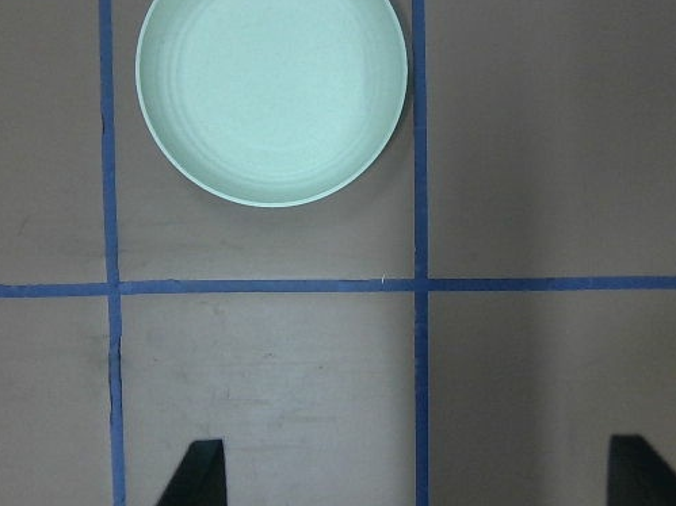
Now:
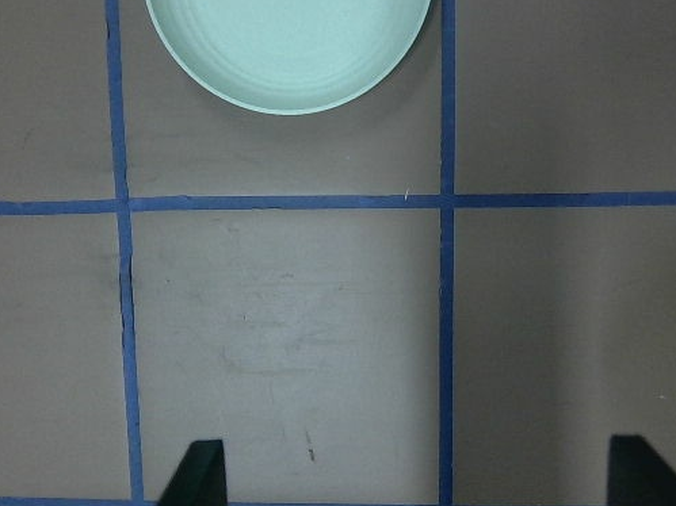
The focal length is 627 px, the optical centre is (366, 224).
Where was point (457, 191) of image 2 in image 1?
[430, 276]
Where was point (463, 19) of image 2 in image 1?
[435, 118]
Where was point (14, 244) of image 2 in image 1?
[7, 325]
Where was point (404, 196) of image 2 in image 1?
[381, 281]
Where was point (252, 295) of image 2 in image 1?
[236, 374]
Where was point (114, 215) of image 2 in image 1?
[105, 298]
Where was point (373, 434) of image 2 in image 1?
out of view
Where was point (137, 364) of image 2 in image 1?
[124, 441]
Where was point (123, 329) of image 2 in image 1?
[112, 407]
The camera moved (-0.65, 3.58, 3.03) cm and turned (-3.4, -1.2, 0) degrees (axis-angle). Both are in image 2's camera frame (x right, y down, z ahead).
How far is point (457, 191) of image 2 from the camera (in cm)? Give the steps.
In image 1: (430, 276)
Lens distortion: small
Without the rotation = (430, 276) rotated by (3.4, 1.2, 0) degrees = (443, 239)
Disparity in y = 239 - 191 = 48 px
Pixels from centre = 239 - 224 = 15 px
Depth = (focal length * move down - pixels from centre * move ahead) / disparity = (627 * 3.58 - 15 * 3.03) / 48 = (2244.66 - 45.45) / 48 = 2199.21 / 48 = 45.8 cm
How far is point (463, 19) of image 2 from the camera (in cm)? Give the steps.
In image 1: (435, 118)
Lens distortion: small
Without the rotation = (435, 118) rotated by (3.4, 1.2, 0) degrees = (449, 79)
Disparity in y = 79 - 19 = 60 px
Pixels from centre = 79 - 224 = -145 px
Depth = (focal length * move down - pixels from centre * move ahead) / disparity = (627 * 3.58 - (-145) * 3.03) / 60 = (2244.66 - (-439.35)) / 60 = 2684.01 / 60 = 44.7 cm
